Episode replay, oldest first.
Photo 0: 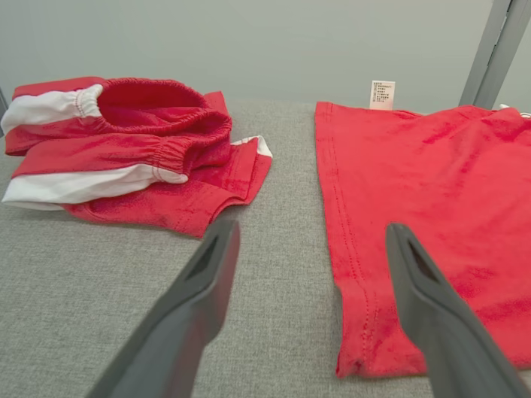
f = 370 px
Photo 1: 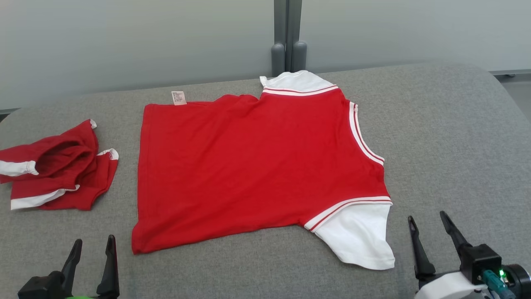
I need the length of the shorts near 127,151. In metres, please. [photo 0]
Approximately 0.200 m
